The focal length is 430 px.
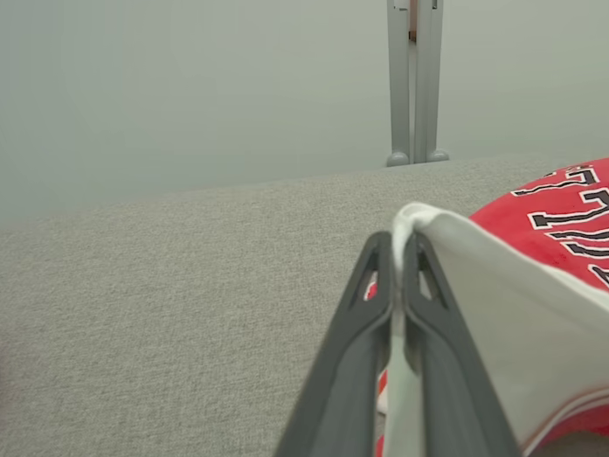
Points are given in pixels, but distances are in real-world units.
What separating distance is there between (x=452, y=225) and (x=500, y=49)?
2.176 ft

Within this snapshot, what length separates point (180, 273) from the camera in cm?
30.2

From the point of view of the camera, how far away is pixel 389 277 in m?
0.086

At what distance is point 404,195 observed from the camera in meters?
0.352

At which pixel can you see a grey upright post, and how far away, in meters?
[428, 48], 0.630 meters

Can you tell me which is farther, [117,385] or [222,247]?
[222,247]

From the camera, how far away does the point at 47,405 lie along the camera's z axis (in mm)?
232

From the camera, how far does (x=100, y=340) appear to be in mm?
263

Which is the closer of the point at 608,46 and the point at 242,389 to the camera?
the point at 242,389

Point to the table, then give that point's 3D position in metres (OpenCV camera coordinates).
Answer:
(131, 272), at (-0.115, 0.029, 0.314)

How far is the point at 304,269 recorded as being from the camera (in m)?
0.284

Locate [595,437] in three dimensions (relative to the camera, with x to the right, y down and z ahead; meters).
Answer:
(0.124, 0.091, 0.164)

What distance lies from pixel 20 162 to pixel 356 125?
0.518m

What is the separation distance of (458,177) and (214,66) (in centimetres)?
43.3

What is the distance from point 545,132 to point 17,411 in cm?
79.1

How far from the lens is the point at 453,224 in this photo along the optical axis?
0.095 m

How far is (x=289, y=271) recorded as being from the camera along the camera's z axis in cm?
28.5

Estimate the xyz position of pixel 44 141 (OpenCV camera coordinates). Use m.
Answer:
(-0.384, -0.130, 0.705)

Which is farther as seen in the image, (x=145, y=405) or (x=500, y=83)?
(x=500, y=83)
